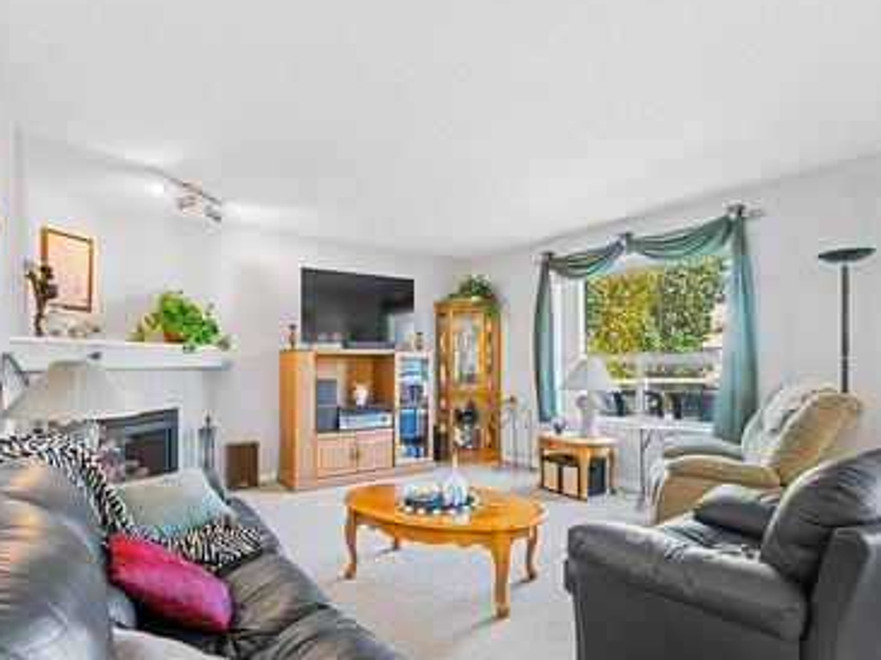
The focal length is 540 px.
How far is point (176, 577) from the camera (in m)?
1.441
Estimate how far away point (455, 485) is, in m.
2.652
